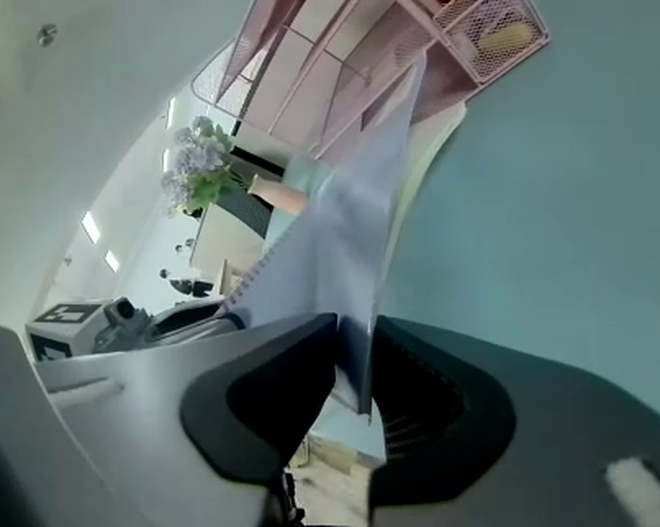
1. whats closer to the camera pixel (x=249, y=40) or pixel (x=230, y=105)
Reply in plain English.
Checking pixel (x=249, y=40) against pixel (x=230, y=105), the one with less depth is pixel (x=249, y=40).
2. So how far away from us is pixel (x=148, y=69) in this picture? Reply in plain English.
The depth of pixel (x=148, y=69) is 211.2 cm.
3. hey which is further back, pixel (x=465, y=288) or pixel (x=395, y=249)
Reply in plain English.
Of pixel (x=465, y=288) and pixel (x=395, y=249), the one farther from the camera is pixel (x=395, y=249).
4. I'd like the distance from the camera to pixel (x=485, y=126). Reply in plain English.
The distance between the lens and pixel (x=485, y=126) is 18.7 cm.
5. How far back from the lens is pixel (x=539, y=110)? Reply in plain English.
Looking through the camera, pixel (x=539, y=110) is about 13.7 cm away.
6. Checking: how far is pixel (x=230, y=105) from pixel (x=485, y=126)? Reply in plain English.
The 3D distance between pixel (x=230, y=105) and pixel (x=485, y=126) comes to 32.1 cm.
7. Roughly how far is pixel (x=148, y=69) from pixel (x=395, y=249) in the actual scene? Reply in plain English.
From pixel (x=148, y=69) to pixel (x=395, y=249) it is 378.9 cm.
